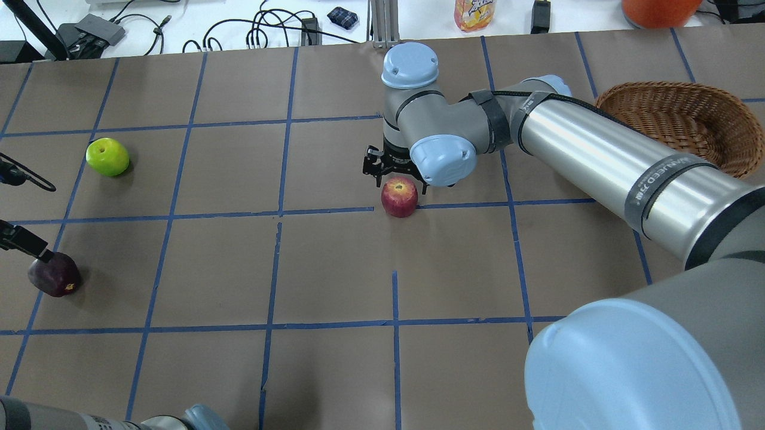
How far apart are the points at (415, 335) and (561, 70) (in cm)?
71.9
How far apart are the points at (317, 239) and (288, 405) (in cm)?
31.5
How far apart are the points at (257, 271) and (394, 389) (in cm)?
35.0
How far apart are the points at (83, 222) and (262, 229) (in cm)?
40.1
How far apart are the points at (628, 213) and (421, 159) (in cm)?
24.3
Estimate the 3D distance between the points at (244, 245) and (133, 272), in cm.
23.4
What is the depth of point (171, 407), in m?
0.744
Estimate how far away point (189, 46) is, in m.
1.198
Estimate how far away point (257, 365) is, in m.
0.767
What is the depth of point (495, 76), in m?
1.014
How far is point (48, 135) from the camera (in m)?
1.027
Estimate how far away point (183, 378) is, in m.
0.769
